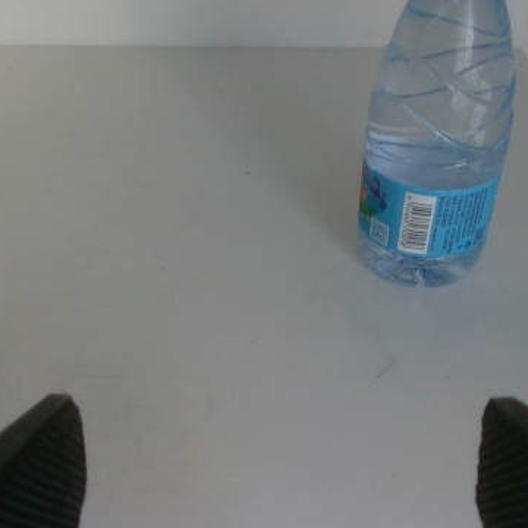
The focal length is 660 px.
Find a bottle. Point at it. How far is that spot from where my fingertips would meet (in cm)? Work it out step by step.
Where the fingertips would meet: at (287, 438), depth ≈ 11.9 cm
Bottle: at (437, 132), depth ≈ 29.1 cm
Ahead = object depth - fingertip depth = 29.1 - 11.9 = 17.2 cm
Right of the fingertips ≈ 7.5 cm
Down from the fingertips ≈ -8.8 cm
Distance = sqrt(ahead^2 + right^2 + down^2) = sqrt(17.2^2 + 7.5^2 + (-8.8)^2) = 20.7 cm
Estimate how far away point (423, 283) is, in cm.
34.0
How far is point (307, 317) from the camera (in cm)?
33.1
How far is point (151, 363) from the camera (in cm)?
30.7
